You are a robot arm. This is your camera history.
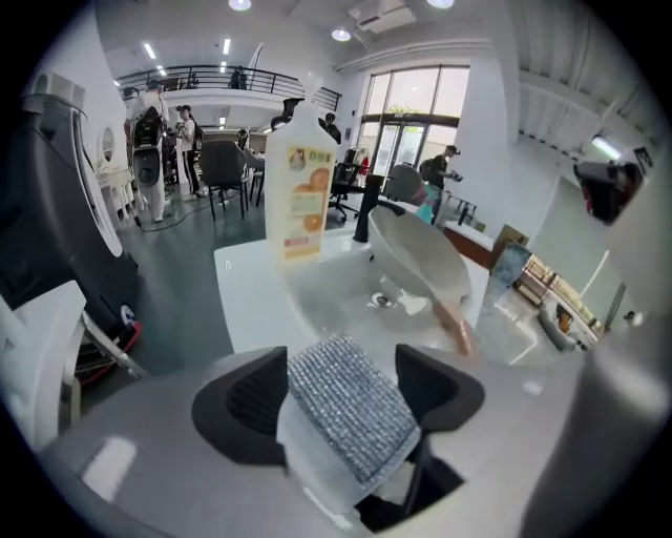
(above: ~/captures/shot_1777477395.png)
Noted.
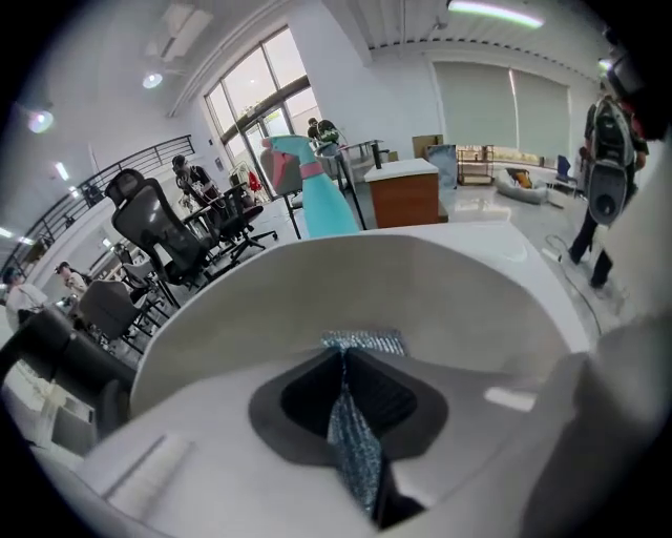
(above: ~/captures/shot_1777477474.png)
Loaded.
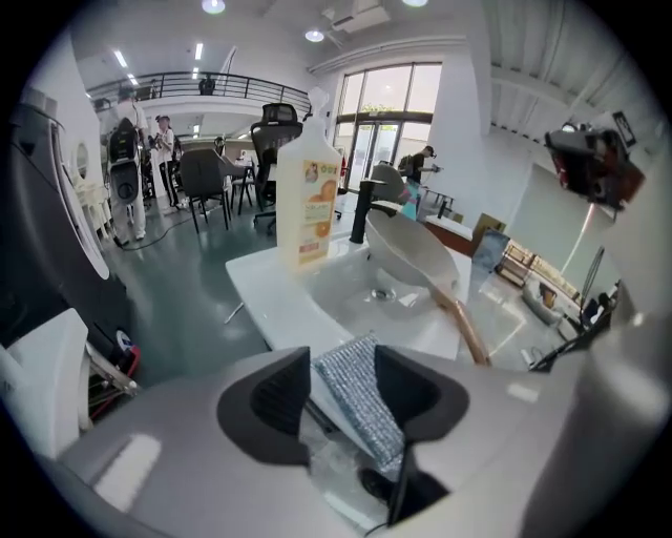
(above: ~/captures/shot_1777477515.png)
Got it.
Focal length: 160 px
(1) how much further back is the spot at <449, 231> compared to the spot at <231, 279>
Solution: 34.0 inches
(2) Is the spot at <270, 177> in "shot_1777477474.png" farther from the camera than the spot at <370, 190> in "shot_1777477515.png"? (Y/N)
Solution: Y
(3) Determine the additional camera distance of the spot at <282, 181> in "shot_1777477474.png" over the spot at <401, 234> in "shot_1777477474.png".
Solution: 27.2 inches
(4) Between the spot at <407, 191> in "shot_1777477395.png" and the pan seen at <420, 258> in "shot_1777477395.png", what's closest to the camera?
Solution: the pan seen at <420, 258> in "shot_1777477395.png"
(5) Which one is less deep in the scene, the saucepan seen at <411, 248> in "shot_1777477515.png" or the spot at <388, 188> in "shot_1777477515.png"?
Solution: the saucepan seen at <411, 248> in "shot_1777477515.png"
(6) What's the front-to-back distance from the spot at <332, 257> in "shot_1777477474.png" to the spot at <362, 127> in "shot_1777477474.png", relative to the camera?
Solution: 95.9 inches
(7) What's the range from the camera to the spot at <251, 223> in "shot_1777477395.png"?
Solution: 60.2 inches
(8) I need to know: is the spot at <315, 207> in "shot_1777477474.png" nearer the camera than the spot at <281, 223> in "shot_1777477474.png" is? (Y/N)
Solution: Y
